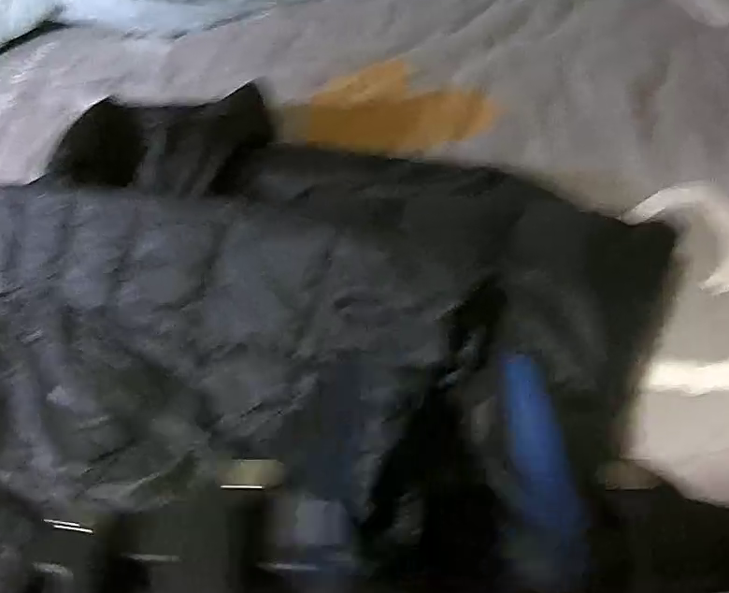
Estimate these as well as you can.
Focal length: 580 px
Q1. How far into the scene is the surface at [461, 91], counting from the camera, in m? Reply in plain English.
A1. In camera coordinates, the surface at [461, 91] has a depth of 0.36 m.

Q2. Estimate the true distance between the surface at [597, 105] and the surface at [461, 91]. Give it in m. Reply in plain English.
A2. Measured in 3D, the distance from the surface at [597, 105] to the surface at [461, 91] is 0.09 m.

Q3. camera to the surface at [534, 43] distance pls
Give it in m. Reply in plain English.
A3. In camera coordinates, the surface at [534, 43] has a depth of 0.38 m.

